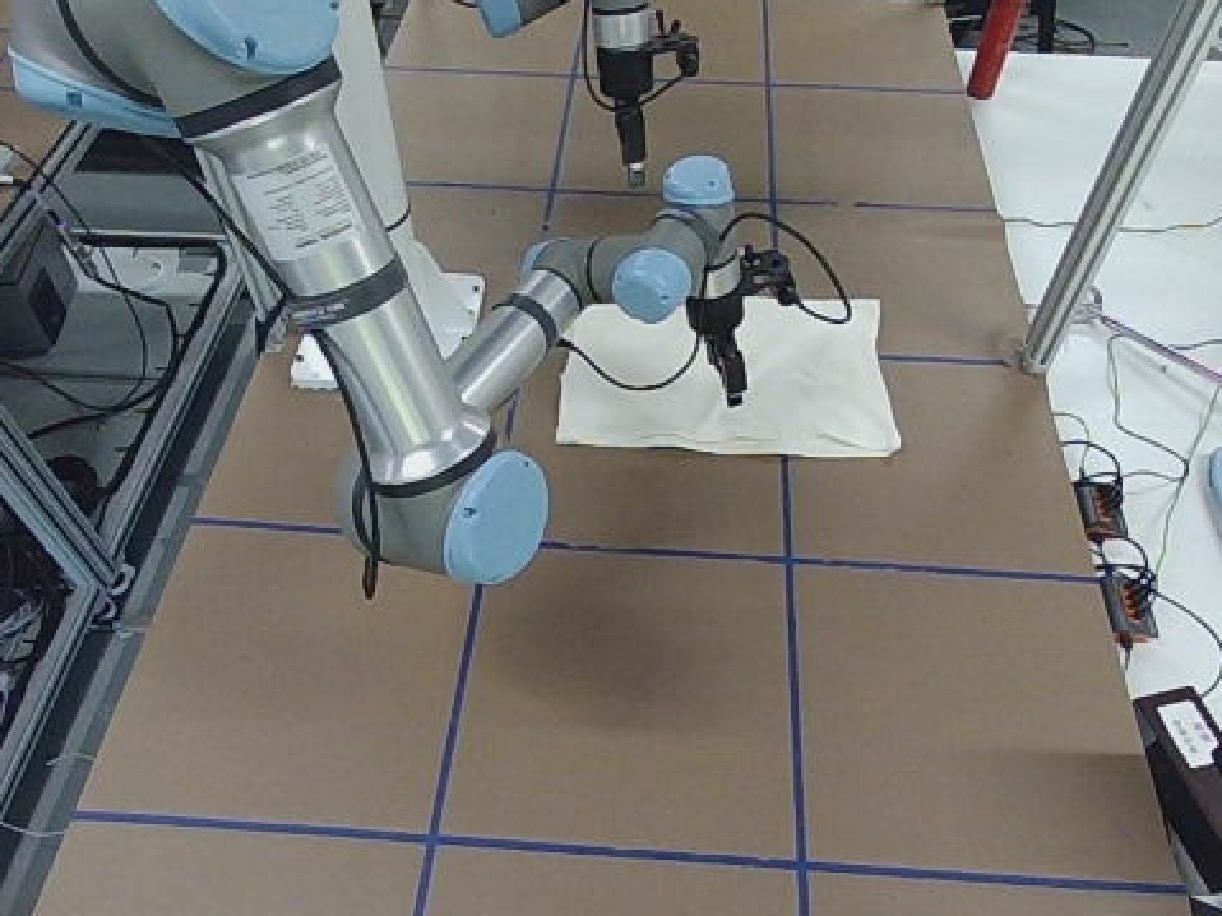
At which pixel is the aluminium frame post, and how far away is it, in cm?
(1141, 151), 113.2 cm
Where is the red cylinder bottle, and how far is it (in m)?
(1003, 21), 1.964 m
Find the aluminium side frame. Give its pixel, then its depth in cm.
(3, 480), 177.8 cm
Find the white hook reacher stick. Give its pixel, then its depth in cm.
(1095, 307), 167.4 cm
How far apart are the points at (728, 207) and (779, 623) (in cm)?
49.5
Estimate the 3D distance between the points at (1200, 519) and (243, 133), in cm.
138.5
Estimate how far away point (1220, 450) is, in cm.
145.3
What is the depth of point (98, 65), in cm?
62.0
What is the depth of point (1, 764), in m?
1.836
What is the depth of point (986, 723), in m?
1.100
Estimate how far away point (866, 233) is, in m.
1.640
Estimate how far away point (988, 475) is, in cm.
131.9
